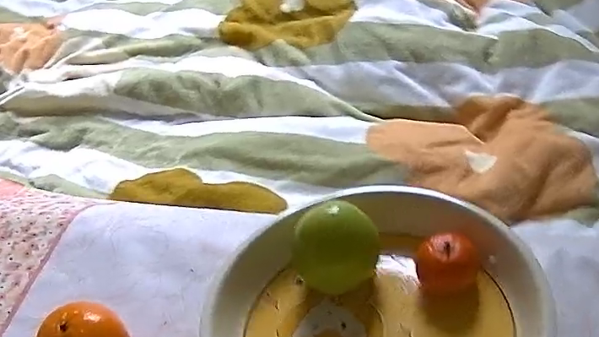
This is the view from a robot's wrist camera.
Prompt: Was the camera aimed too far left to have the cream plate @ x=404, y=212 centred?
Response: yes

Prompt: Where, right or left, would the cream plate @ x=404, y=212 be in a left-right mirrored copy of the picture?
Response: left

